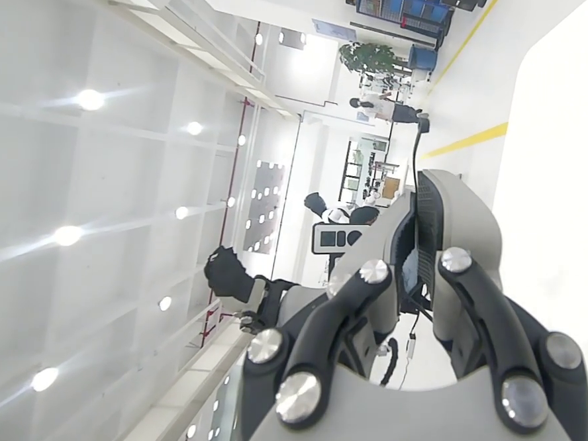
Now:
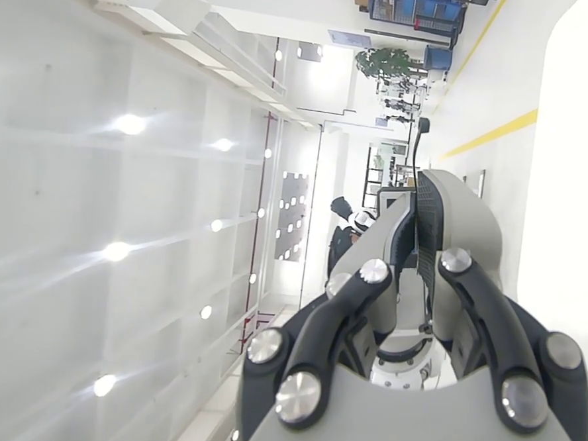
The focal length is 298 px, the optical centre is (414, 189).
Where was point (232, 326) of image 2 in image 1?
[193, 318]
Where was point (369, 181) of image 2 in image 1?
[347, 176]
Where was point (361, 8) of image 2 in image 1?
[347, 0]
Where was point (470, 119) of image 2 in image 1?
[450, 122]
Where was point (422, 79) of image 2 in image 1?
[406, 78]
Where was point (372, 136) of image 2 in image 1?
[353, 130]
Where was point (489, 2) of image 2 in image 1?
[475, 9]
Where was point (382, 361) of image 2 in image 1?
hidden
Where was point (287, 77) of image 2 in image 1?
[266, 62]
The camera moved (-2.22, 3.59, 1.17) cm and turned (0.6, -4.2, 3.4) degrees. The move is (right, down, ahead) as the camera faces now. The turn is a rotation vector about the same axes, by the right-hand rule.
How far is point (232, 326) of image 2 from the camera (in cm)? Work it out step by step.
Match in image 1: (193, 318)
Lens distortion: small
Without the rotation = (193, 318) rotated by (-0.6, 4.2, -3.4) degrees = (232, 327)
Disparity in y = 327 − 326 = 1 px, too small to triangulate
Estimated depth ≈ 703.2 cm
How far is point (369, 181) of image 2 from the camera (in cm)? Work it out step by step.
Match in image 1: (347, 176)
Lens distortion: small
Without the rotation = (347, 176) rotated by (-0.6, 4.2, -3.4) degrees = (369, 183)
Disparity in y = 183 − 181 = 2 px, too small to triangulate
Estimated depth ≈ 767.8 cm
